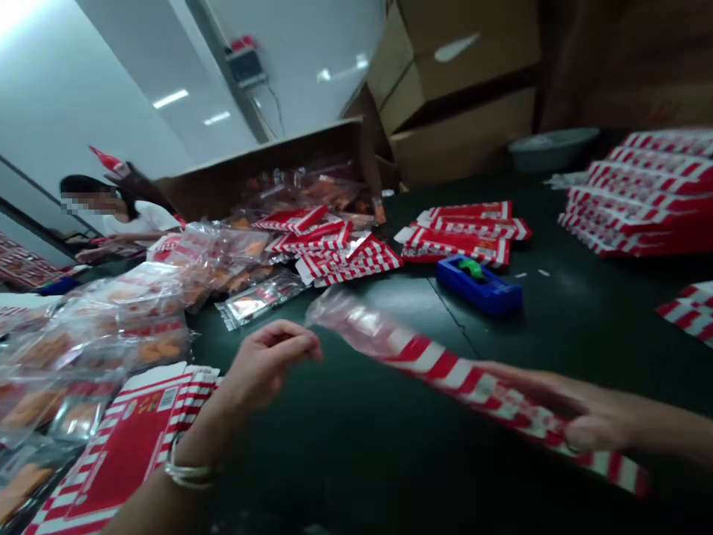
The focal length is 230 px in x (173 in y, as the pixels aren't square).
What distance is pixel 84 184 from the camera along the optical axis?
2.882 feet

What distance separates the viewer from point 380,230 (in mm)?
777

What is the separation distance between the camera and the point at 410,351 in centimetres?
17.7

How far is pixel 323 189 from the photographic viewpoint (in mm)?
883

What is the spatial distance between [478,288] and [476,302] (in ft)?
0.123

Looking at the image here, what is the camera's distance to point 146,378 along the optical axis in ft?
1.260

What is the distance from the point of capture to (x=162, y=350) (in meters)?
0.452

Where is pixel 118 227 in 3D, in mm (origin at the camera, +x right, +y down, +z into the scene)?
(-1382, -312, 1125)

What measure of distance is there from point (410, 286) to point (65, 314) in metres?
0.846

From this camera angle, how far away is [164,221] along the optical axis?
3.762 feet

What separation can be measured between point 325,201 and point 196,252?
46.8 centimetres

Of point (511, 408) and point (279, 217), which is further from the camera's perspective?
point (279, 217)

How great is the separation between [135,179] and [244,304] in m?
2.010

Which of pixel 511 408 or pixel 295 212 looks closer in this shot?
pixel 511 408

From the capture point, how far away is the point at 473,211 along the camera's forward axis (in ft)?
2.545

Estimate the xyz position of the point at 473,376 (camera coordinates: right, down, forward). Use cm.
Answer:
(8.0, 10.2, 18.6)

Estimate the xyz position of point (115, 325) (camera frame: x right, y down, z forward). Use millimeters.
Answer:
(-562, 182, 454)

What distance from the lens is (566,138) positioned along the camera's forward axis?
913 millimetres

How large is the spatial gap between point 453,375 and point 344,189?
0.798 metres

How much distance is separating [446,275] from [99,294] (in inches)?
33.05

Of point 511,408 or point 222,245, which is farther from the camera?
point 222,245
